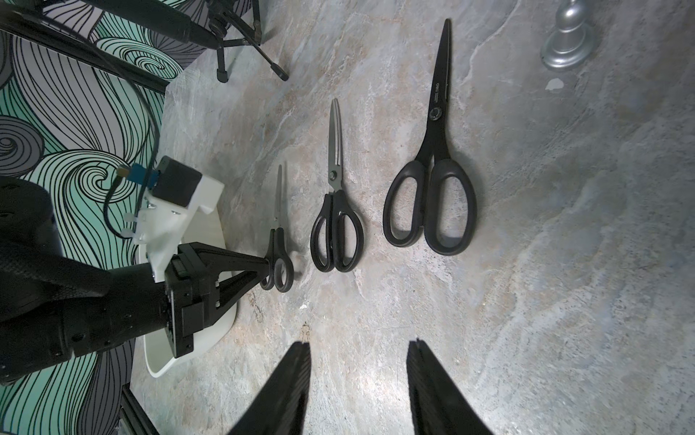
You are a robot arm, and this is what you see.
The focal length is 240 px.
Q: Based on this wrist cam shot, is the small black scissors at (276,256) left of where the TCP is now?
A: yes
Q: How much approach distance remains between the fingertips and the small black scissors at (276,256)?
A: roughly 17 centimetres
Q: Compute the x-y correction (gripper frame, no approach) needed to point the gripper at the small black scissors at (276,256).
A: left by 9 centimetres; down by 8 centimetres
